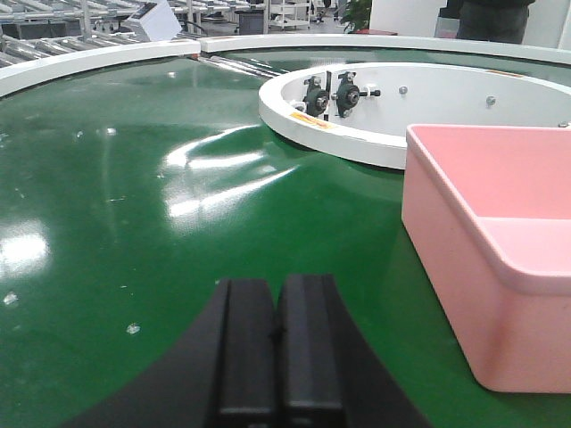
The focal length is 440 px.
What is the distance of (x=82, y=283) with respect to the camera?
0.367 m

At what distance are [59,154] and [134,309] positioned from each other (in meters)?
0.363

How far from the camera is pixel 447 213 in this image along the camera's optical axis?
32.8 cm

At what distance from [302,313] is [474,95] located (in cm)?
106.8

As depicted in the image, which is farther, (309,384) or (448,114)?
(448,114)

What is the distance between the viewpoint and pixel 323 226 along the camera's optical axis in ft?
1.494

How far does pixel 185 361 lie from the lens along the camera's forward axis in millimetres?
84

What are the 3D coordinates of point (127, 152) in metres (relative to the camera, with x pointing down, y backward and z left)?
(-0.060, -0.627, 0.211)

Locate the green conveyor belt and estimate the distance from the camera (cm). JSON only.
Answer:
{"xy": [125, 224], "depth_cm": 45.1}

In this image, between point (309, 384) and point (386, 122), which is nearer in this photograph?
point (309, 384)

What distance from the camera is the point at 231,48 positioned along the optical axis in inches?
55.87

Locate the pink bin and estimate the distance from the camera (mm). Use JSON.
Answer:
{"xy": [492, 241], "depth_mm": 258}

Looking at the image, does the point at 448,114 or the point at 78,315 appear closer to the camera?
the point at 78,315

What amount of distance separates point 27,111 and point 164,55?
22.55 inches

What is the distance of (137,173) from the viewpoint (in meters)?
0.564

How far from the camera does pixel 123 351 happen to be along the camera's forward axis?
0.999 feet

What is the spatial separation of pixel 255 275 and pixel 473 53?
140.0cm

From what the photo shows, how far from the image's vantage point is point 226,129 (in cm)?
72.6

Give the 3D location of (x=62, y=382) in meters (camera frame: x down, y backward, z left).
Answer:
(0.119, -0.281, 0.136)
